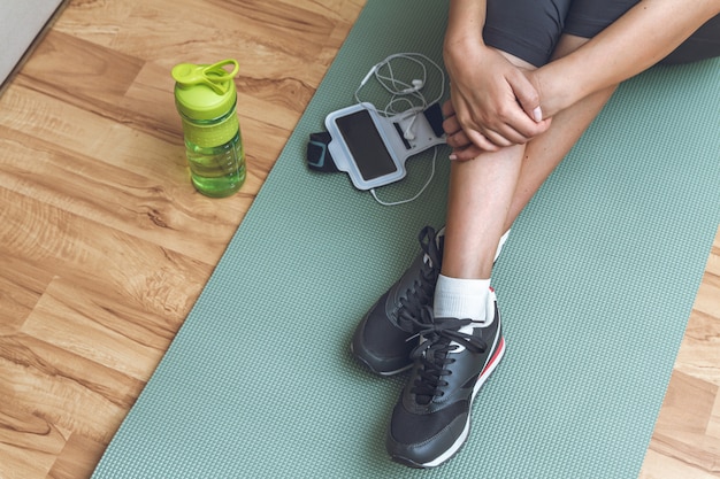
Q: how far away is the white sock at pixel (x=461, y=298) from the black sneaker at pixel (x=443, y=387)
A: 0.12 metres
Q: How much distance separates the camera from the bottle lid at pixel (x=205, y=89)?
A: 1.58 metres
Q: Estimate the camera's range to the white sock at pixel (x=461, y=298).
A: 1.57 metres
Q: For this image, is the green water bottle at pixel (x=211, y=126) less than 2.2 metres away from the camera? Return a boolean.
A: True
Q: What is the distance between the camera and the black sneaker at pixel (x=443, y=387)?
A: 1.58 metres
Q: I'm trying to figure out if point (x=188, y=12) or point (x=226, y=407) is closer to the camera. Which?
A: Point (x=226, y=407)
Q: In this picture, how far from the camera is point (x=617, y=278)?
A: 1.74 metres
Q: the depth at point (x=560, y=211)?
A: 1.78 metres
